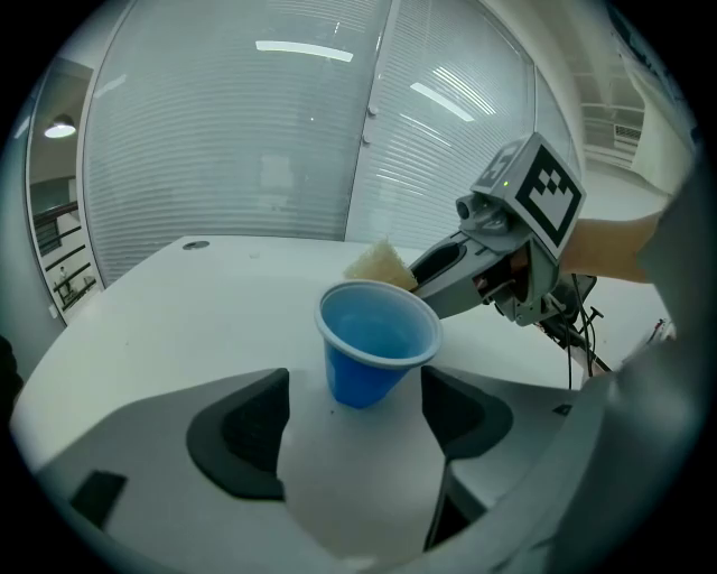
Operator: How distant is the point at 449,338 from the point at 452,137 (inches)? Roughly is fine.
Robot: 28 inches
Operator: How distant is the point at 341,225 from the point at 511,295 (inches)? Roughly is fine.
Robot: 19 inches
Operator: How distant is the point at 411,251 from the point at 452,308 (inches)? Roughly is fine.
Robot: 18 inches
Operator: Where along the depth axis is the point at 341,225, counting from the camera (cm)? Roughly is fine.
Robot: 53 centimeters
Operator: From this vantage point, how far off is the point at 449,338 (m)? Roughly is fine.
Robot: 0.20 meters
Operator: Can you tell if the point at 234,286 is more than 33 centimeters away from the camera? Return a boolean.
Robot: false
